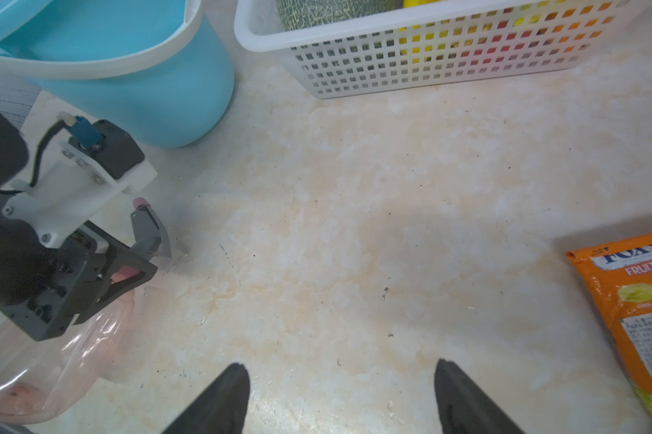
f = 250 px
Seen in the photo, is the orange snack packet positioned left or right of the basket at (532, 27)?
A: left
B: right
B
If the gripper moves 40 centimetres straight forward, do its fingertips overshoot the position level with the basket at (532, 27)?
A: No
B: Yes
B
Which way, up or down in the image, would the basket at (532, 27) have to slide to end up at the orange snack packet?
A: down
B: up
A
